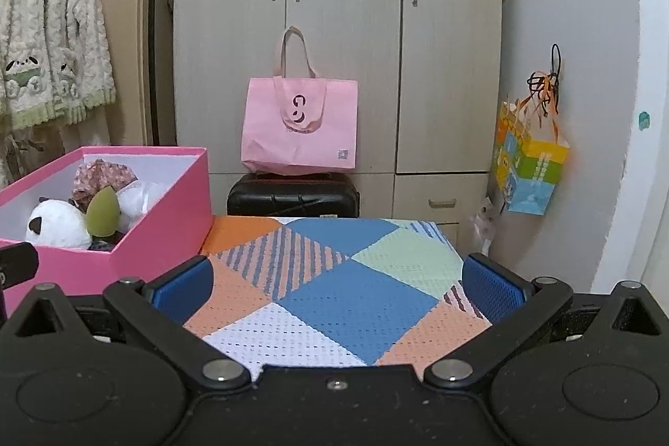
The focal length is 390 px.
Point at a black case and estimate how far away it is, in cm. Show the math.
Pixel: (257, 194)
Edge pixels: (229, 193), (359, 196)
Size in the image = √((359 − 229)² + (196 − 193)²) = 130 px
Real size ≈ 35.6 cm
Distance = focal length × real size / size in the image = 390 × 35.6 / 130 = 106.8 cm
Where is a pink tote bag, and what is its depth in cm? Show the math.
Pixel: (300, 123)
Edge pixels: (247, 98), (356, 104)
Size in the image = √((356 − 247)² + (104 − 98)²) = 109 px
Real size ≈ 31.1 cm
Distance = focal length × real size / size in the image = 390 × 31.1 / 109 = 111.3 cm
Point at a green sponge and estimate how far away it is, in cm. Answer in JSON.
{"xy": [104, 210], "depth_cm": 36.8}
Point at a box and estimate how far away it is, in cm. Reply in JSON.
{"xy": [170, 233], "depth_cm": 34.2}
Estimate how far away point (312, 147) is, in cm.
105.3
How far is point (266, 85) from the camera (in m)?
1.081
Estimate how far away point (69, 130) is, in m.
1.084
